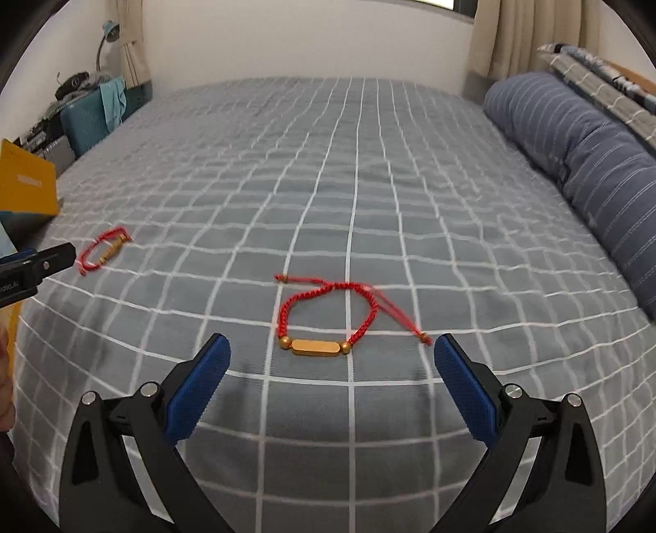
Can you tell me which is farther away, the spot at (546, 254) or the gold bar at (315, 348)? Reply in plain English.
The spot at (546, 254) is the farther one.
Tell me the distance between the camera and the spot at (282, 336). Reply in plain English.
About 150 mm from the camera.
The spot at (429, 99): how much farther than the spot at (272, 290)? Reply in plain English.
500 mm, approximately.
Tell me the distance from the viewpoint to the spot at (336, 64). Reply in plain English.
Its depth is about 749 mm.
